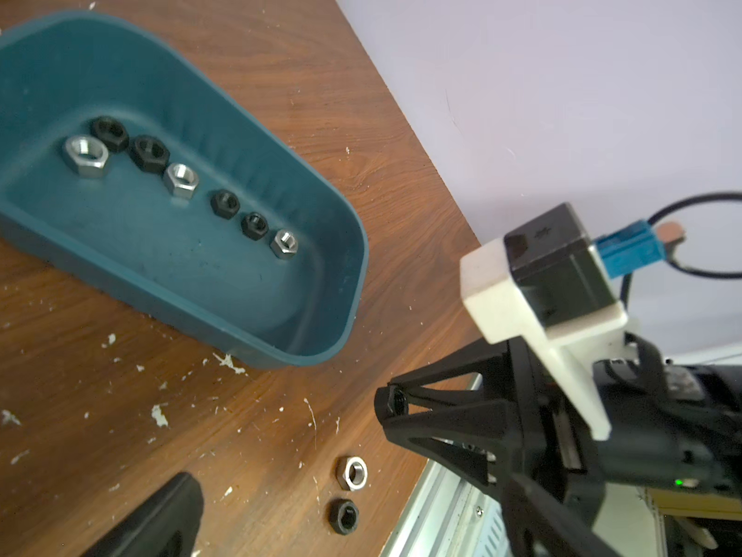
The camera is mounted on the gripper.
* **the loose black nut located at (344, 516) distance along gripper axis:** 9.2cm.
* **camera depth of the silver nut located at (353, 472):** 27.4cm.
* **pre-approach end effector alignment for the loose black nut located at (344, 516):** Left by 0.2cm, then down by 17.2cm.
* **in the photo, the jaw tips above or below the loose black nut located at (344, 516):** Above.
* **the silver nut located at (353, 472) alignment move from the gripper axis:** Right by 0.6cm, then down by 15.9cm.
